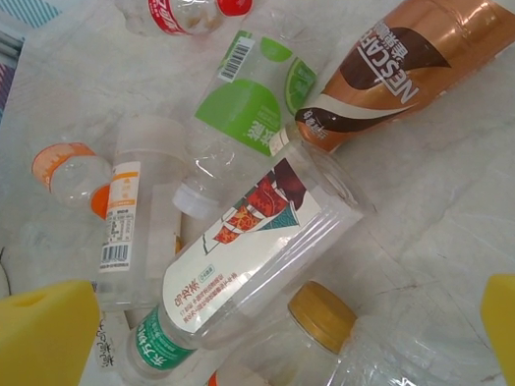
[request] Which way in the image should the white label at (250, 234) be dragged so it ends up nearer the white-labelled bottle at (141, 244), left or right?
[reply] left
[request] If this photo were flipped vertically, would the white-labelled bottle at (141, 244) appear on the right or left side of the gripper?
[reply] left
